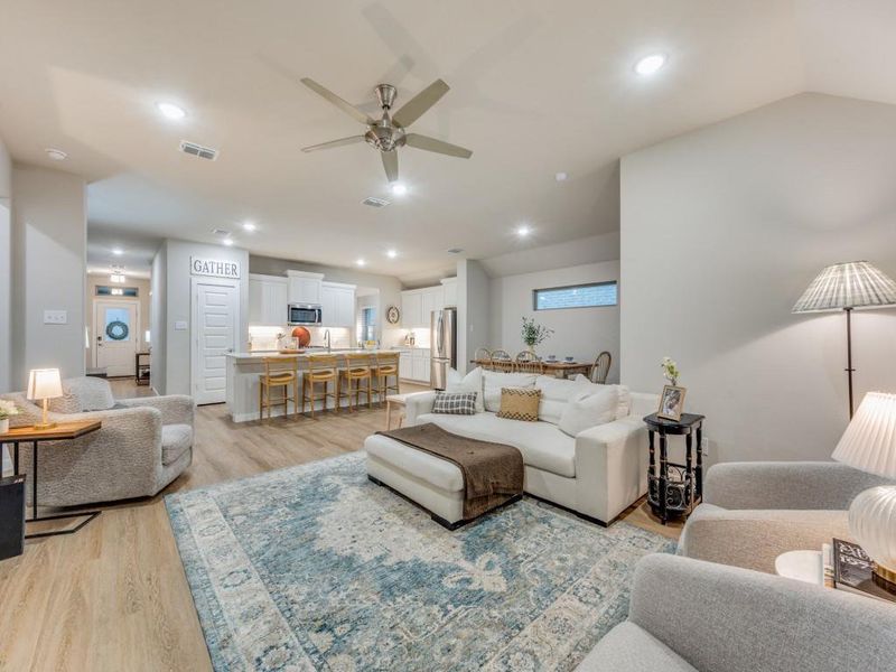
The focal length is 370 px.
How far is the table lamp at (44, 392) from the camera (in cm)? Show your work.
Edge pixels: (43, 368), (46, 426)
True span ≈ 37.8 cm
Apparent span = √((46 − 43)² + (426 − 368)²) = 58 px
Depth = focal length × true span / apparent span = 370 × 37.8 / 58 = 241.1 cm
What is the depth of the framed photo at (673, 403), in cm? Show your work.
Edge pixels: (677, 386), (669, 420)
True span ≈ 25.2 cm
Apparent span = √((677 − 669)² + (420 − 386)²) = 35 px
Depth = focal length × true span / apparent span = 370 × 25.2 / 35 = 266.4 cm
